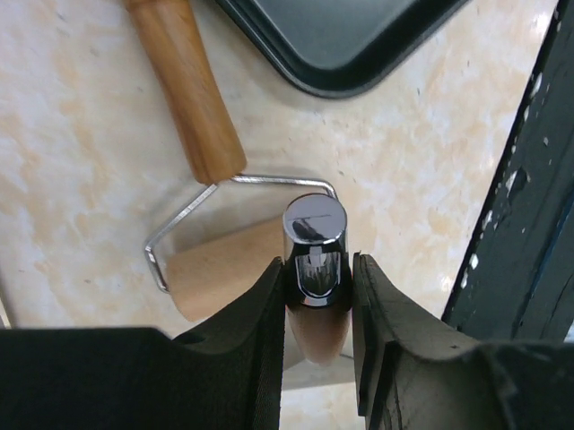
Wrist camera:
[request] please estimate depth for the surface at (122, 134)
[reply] 21.9 centimetres
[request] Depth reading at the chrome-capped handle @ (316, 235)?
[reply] 10.9 centimetres
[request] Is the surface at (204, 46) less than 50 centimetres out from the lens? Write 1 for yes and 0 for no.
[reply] 1
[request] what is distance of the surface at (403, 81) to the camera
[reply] 22.6 centimetres
